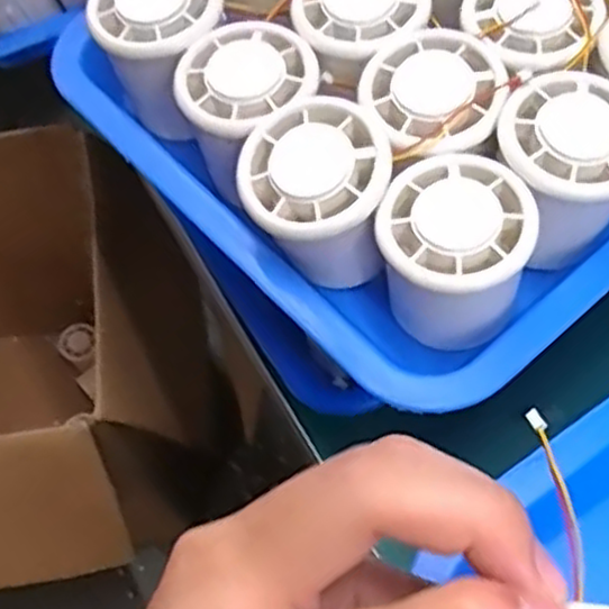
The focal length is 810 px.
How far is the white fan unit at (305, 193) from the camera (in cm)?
31.7
